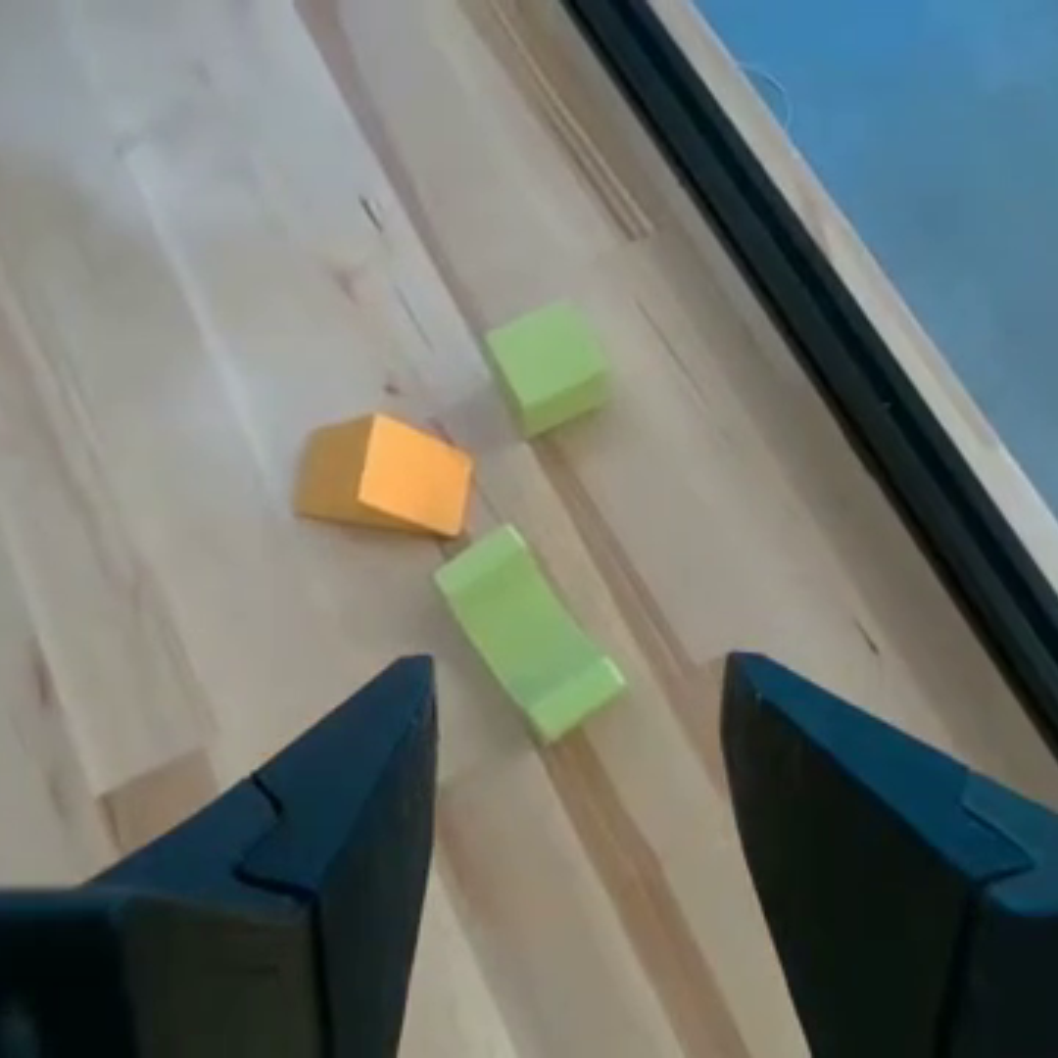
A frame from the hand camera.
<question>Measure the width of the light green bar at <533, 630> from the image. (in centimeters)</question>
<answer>Around 3.1 cm.</answer>
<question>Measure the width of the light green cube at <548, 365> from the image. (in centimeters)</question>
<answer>Around 3.4 cm.</answer>
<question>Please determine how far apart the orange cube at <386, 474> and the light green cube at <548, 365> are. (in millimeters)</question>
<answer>Around 62 mm.</answer>
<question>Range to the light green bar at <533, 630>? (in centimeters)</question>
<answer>Around 30.3 cm.</answer>
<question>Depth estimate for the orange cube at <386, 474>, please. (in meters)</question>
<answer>Around 0.303 m.</answer>
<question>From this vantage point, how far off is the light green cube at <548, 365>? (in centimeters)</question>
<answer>Around 30.5 cm.</answer>
